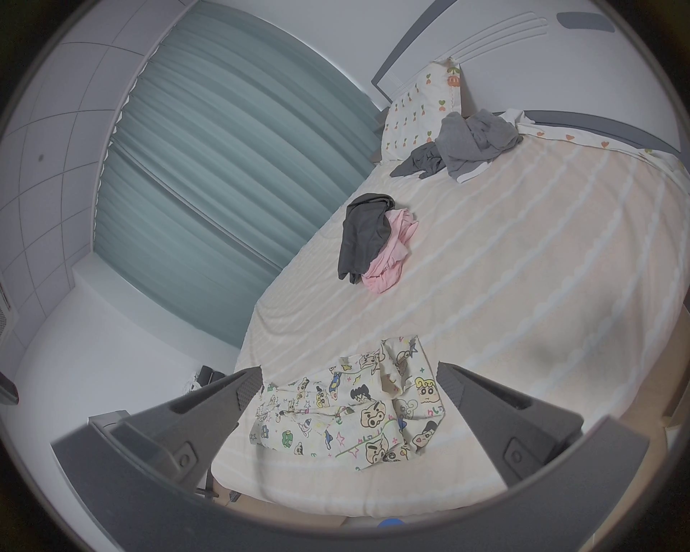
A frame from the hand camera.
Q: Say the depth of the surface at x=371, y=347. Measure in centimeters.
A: Roughly 38.0 centimetres.
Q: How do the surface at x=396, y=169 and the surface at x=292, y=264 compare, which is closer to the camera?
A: The surface at x=396, y=169, it seems.
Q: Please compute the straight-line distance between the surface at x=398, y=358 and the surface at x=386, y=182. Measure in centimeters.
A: Around 80.6 centimetres.
